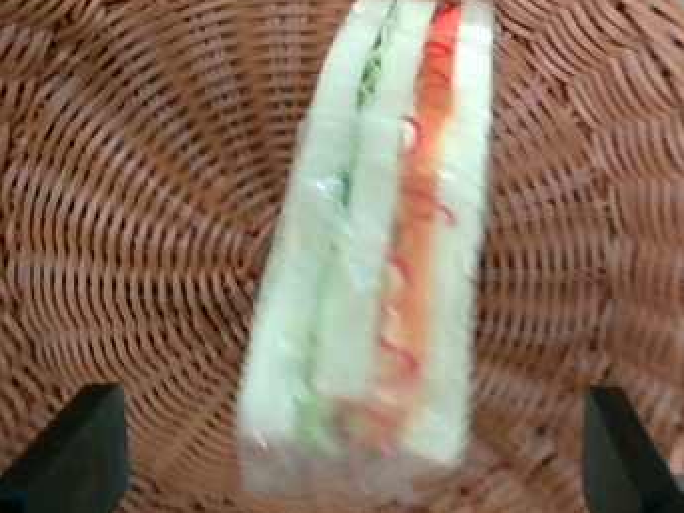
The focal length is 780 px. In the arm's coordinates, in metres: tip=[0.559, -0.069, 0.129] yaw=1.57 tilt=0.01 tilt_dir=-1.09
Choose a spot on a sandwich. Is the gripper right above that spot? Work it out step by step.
Sandwich: at (376, 241)
Spot straight below the gripper: (364, 375)
Gap right in the picture: about 0.002 m
Gap up in the picture: about 0.024 m
Picture right, in the arm's axes = (cos(yaw), sin(yaw)) = (cos(1.57), sin(1.57)) = (0.001, 1.000)
Picture up, in the arm's axes = (-sin(yaw), cos(yaw)) = (-1.000, 0.001)
Move = gap right * picture right + gap up * picture up = 0.002 * (0.001, 1.000) + 0.024 * (-1.000, 0.001) = (-0.024, 0.002) m
New position = tip + move = (0.559, -0.069) + (-0.024, 0.002) = (0.535, -0.067) m
Distance to move = sqrt((-0.024)^2 + 0.002^2) = 0.024 m
Lined up (within 0.02 m)? 0.024 >= 0.02, so no
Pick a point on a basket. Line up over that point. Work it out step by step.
Basket: at (33, 159)
Spot straight below the gripper: (364, 375)
Gap right in the picture: about -0.126 m
Gap up in the picture: about 0.031 m
Picture right, in the arm's axes = (cos(yaw), sin(yaw)) = (cos(1.57), sin(1.57)) = (0.001, 1.000)
Picture up, in the arm's axes = (-sin(yaw), cos(yaw)) = (-1.000, 0.001)
Move = gap right * picture right + gap up * picture up = -0.126 * (0.001, 1.000) + 0.031 * (-1.000, 0.001) = (-0.031, -0.126) m
New position = tip + move = (0.559, -0.069) + (-0.031, -0.126) = (0.528, -0.195) m
Distance to move = sqrt((-0.031)^2 + (-0.126)^2) = 0.130 m
Lined up already (within 0.02 m)? 0.130 >= 0.02, so no
